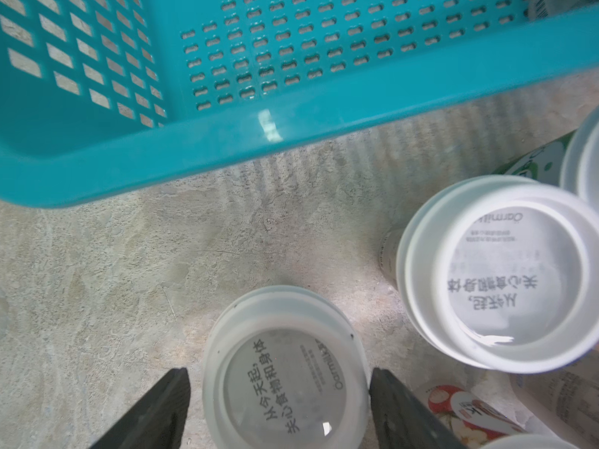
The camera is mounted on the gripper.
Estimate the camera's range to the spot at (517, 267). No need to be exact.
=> 10 cm
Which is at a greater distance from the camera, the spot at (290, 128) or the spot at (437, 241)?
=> the spot at (437, 241)
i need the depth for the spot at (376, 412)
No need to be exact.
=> 9 cm
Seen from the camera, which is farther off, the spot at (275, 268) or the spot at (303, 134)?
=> the spot at (275, 268)
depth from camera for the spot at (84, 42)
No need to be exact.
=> 11 cm
